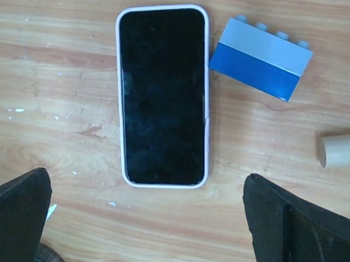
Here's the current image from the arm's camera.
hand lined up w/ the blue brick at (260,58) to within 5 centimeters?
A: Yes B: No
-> B
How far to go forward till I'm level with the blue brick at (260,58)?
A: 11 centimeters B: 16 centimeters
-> A
